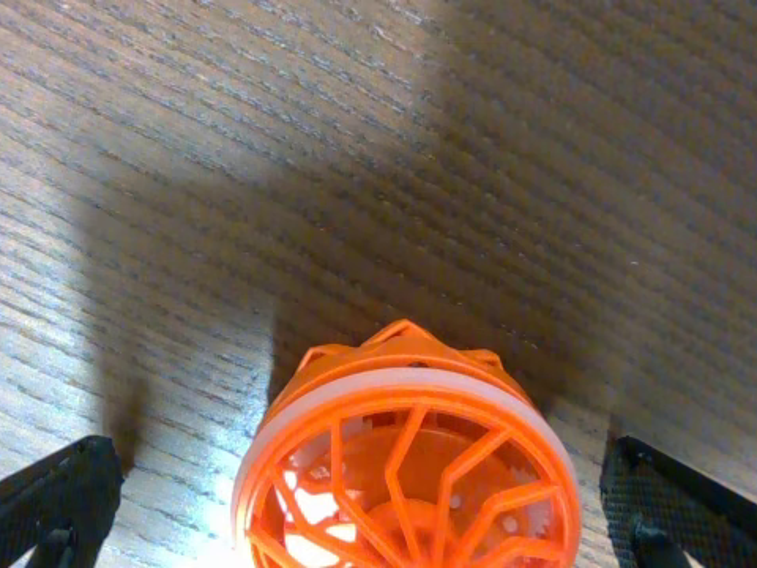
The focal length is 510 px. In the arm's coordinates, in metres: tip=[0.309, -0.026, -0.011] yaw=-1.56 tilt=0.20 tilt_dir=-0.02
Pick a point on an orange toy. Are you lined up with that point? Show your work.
Orange toy: pixel (406, 467)
Going straight down, the gripper lands at: (347, 466)
Gap right in the picture ≈ 0.008 m
Gap up in the picture ≈ 0.015 m
Picture right, in the arm's axes = (cos(yaw), sin(yaw)) = (cos(-1.56), sin(-1.56)) = (0.011, -1.000)
Picture up, in the arm's axes = (-sin(yaw), cos(yaw)) = (1.000, 0.011)
Move = gap right · picture right + gap up · picture up = 0.008 · (0.011, -1.000) + 0.015 · (1.000, 0.011) = (0.015, -0.008) m
Target = tip + move = (0.309, -0.026) + (0.015, -0.008) = (0.324, -0.034) m
Length of the move = √(0.015² + (-0.008)²) = 0.017 m
Lined up (within 0.02 m)? 0.017 < 0.02, so yes
